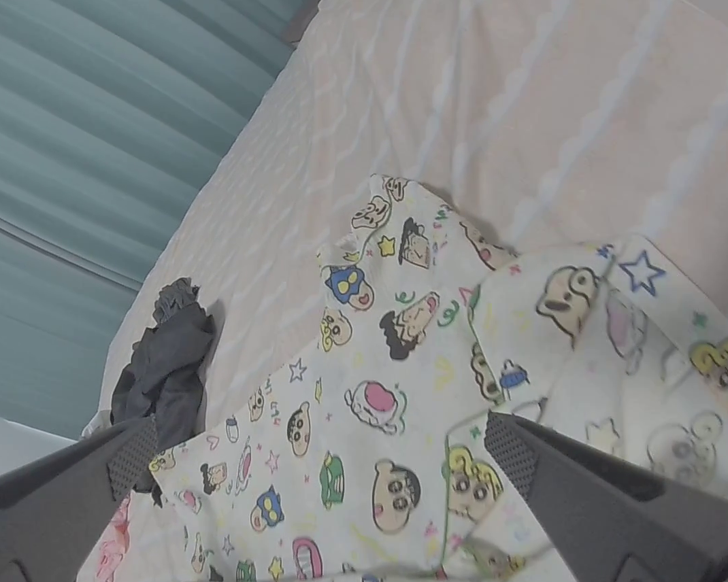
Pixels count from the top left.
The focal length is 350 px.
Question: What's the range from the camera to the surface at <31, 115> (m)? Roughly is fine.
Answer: 0.91 m

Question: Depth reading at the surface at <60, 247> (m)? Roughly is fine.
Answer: 1.27 m

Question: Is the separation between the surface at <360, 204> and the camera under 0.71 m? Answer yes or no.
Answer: yes

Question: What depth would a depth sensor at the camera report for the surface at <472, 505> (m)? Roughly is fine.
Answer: 0.20 m

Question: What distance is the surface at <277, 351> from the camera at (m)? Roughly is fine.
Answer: 0.42 m

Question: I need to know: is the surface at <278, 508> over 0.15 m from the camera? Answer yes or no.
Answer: yes

